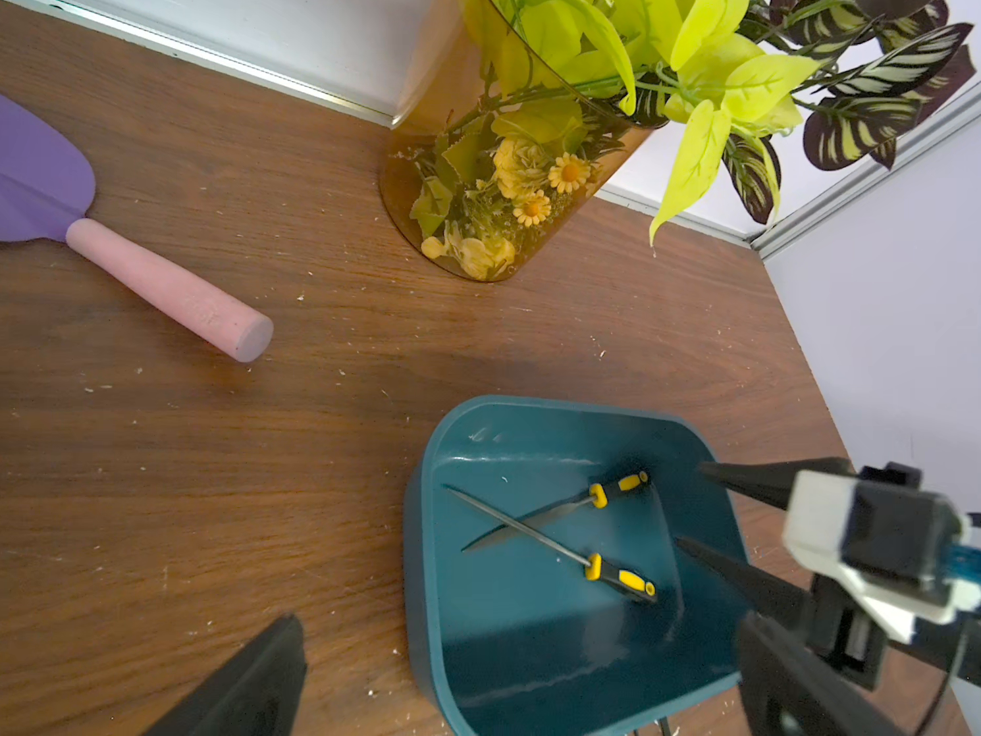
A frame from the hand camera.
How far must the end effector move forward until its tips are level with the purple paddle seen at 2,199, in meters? Roughly 0.168 m.
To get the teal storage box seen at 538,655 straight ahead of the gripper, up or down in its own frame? Down.
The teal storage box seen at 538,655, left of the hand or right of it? Right.
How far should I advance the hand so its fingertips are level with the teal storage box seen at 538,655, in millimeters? Roughly 111 mm.
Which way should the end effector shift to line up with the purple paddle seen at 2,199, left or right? Left.
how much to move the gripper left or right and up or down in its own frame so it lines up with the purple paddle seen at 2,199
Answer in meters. 0.250 m left / 0.063 m up.
